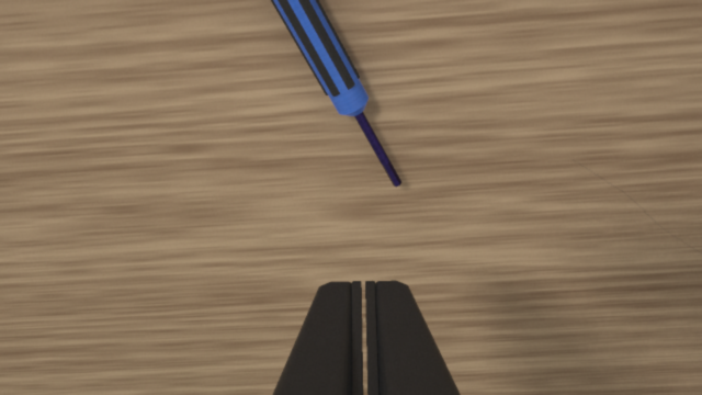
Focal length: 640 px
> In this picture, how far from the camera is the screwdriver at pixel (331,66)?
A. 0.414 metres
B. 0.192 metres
B
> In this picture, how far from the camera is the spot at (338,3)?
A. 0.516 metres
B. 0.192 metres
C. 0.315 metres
B
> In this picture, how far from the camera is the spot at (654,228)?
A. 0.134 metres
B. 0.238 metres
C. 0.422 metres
B
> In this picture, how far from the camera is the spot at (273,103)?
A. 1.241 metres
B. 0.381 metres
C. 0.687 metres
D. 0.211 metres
D
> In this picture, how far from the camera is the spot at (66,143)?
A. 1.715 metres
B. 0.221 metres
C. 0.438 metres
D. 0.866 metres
B
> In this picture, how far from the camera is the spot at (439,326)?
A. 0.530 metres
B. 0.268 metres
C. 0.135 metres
B
